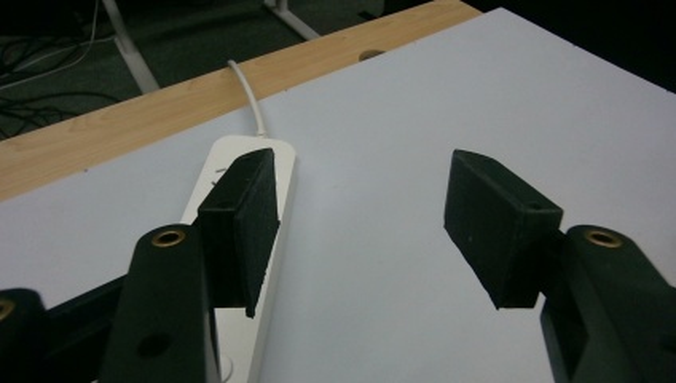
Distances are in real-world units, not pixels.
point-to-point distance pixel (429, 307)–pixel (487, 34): 0.415 meters.
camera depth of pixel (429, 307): 0.243 meters.
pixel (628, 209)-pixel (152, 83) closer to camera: Pixel (628, 209).
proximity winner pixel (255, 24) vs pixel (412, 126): Pixel (412, 126).
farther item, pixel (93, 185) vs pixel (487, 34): Pixel (487, 34).
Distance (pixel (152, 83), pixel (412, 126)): 1.431 meters.
